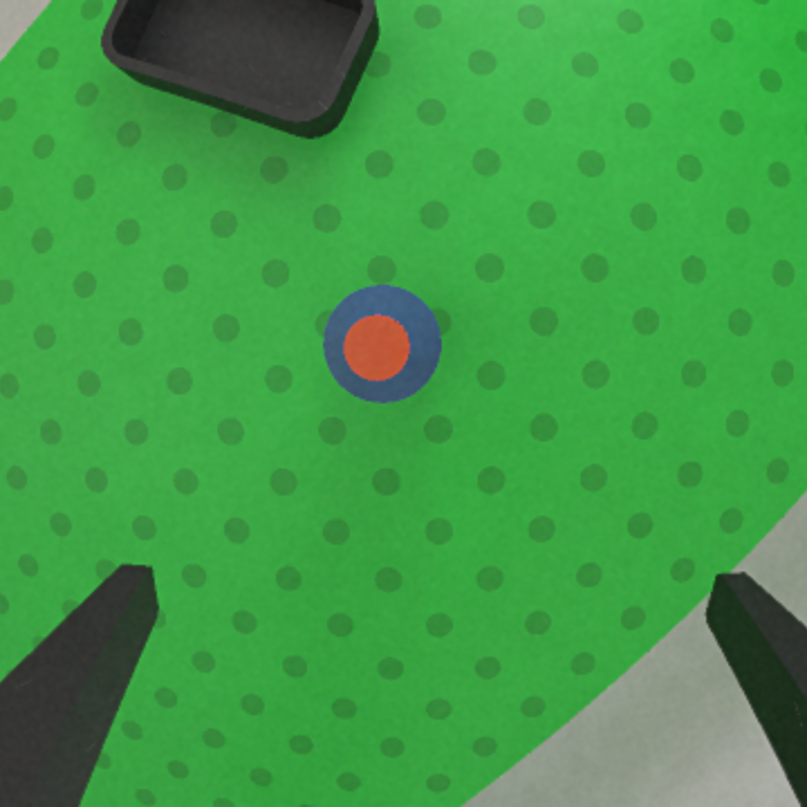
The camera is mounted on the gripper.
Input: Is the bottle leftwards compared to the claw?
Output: Yes.
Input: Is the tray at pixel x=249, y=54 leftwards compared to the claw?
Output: Yes.
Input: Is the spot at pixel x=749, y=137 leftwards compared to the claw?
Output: No.
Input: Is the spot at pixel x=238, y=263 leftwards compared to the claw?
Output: Yes.
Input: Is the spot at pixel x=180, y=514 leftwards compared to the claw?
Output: Yes.
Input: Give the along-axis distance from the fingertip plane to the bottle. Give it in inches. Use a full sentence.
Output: The axial distance from the jaws to the bottle is 8.5 inches.
